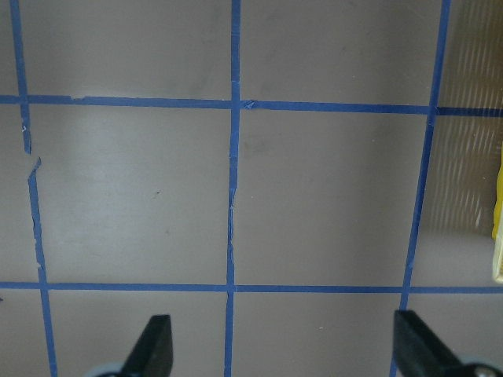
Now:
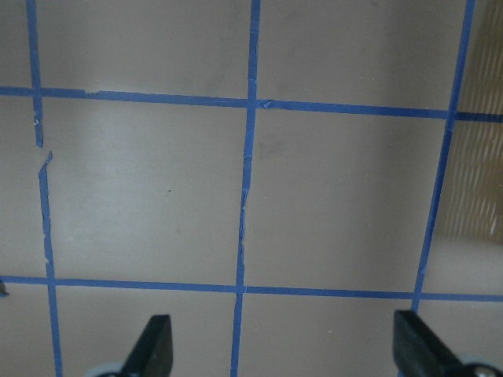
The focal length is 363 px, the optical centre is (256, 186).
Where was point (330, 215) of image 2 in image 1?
[317, 212]
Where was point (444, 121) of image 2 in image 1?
[425, 116]
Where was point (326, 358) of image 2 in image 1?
[319, 354]
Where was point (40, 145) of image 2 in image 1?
[28, 152]
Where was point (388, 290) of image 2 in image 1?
[377, 284]
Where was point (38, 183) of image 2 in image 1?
[27, 189]
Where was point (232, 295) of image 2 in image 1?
[223, 295]
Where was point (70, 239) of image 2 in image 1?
[61, 244]
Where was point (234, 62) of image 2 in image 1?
[217, 64]
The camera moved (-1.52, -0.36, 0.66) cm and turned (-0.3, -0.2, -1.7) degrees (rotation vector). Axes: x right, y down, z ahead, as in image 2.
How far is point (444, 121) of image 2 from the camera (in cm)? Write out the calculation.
Same point in image 1: (425, 116)
Lens distortion: small
Corrected for the turn = (425, 116) rotated by (0.3, 0.2, 1.7) degrees = (429, 119)
Parallax in x = 429 − 444 = -15 px
Pixels from centre = 429 − 256 = 173 px
Depth = (focal length × move right − pixels from centre × move ahead) ÷ parallax = (363 × (-1.52) − 173 × 0.66) ÷ (-15) = (-551.76 − 114.18) ÷ (-15) = -665.94 ÷ (-15) = 44.4 cm
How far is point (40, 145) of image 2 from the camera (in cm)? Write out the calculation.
Same point in image 1: (28, 152)
Lens distortion: small
Corrected for the turn = (28, 152) rotated by (0.3, 0.2, 1.7) degrees = (31, 143)
Parallax in x = 31 − 40 = -9 px, too small to triangulate
Depth ≈ 43.0 cm
